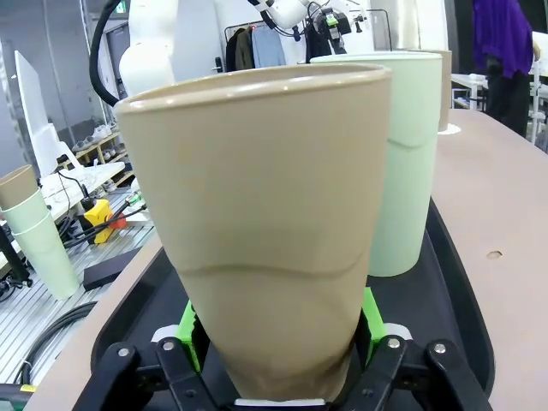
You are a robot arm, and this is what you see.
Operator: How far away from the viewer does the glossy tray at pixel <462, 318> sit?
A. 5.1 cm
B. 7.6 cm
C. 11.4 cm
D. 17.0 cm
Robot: D
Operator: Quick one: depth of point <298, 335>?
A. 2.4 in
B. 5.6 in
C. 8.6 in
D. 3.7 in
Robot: D
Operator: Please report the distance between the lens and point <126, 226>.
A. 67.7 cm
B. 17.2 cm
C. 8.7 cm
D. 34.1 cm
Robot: A
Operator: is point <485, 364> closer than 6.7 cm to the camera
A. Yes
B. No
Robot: B
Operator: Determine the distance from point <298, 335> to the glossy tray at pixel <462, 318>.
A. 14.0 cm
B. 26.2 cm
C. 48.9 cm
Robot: A
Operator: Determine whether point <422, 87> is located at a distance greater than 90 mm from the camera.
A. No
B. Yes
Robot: B
